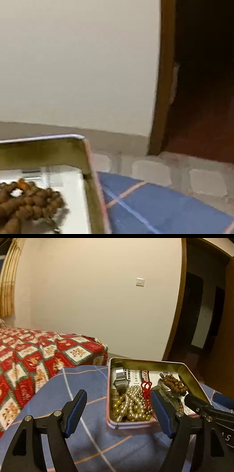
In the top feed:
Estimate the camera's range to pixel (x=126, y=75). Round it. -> 124 centimetres or so.
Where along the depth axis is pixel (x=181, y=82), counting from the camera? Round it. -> I'd estimate 247 centimetres.
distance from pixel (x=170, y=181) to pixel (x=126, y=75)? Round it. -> I get 51 centimetres.
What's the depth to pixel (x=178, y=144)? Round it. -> Approximately 153 centimetres.
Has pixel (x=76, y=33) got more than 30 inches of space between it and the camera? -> Yes.
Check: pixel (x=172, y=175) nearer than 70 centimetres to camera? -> No.
